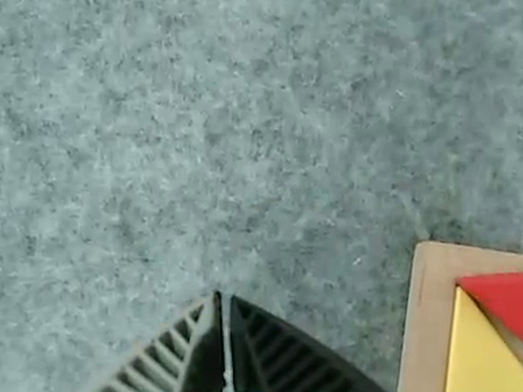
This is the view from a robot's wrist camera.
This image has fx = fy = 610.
**Along the viewing direction, how far away is the carpet at column 194, row 74? Roughly is fine. Don't use digits.**
Eighteen centimetres.

**Depth reading at the point at column 284, row 353? Roughly is fine. Don't use digits.**
Eleven centimetres.

**From where this photo was taken, how far away is the point at column 14, row 172? Roughly is fine. Don't use digits.**
Seventeen centimetres.

**how far away is the point at column 299, row 29 from the camera in this shot
Roughly is fine. Don't use digits.**
Eighteen centimetres.

**Estimate depth: the point at column 50, row 228. Roughly is fine. Don't use digits.**
Seventeen centimetres.

